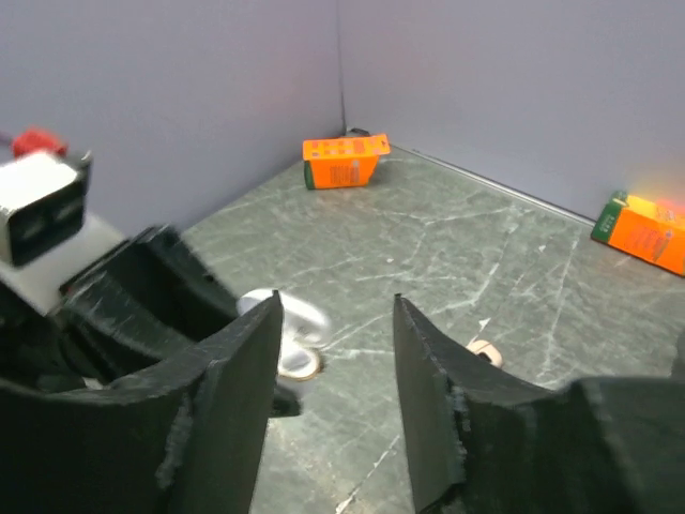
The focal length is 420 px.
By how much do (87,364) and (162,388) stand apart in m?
0.184

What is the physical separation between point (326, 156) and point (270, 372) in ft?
2.259

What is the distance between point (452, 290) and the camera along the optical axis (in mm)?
633

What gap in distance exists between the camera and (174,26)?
615mm

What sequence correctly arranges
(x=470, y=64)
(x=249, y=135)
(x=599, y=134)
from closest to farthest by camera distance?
(x=599, y=134) → (x=470, y=64) → (x=249, y=135)

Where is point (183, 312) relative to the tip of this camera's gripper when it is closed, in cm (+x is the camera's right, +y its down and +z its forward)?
(-9.5, 1.6, 10.4)

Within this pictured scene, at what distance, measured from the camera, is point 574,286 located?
630 mm

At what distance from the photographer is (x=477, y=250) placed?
2.271 ft

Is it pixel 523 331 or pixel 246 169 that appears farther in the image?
pixel 246 169

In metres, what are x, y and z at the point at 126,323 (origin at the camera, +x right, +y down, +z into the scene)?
(-0.109, 0.034, 0.203)

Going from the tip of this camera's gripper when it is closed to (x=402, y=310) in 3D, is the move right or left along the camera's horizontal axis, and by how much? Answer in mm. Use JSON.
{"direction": "right", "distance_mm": 21}

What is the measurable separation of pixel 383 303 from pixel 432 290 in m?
0.078

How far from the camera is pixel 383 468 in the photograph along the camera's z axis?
1.498 ft

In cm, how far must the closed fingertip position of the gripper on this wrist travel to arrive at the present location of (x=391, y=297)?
48.5

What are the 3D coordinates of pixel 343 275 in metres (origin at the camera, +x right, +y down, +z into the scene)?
(-0.011, 0.033, 0.662)

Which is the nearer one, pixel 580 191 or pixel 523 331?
pixel 523 331

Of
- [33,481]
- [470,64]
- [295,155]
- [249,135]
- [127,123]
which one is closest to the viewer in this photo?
[33,481]

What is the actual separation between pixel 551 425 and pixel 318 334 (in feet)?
0.642

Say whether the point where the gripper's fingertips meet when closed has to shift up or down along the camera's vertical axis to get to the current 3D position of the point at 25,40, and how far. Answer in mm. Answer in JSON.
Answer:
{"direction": "up", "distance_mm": 271}

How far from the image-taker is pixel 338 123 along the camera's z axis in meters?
1.004

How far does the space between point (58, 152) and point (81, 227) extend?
39 millimetres

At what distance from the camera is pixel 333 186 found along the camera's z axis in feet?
2.699

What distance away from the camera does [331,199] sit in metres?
0.802

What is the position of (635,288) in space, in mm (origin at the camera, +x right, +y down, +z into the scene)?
(427, 51, 625)

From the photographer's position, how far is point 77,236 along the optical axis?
0.223 metres

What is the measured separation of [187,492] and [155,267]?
190 millimetres

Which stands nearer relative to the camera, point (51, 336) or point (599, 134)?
point (51, 336)
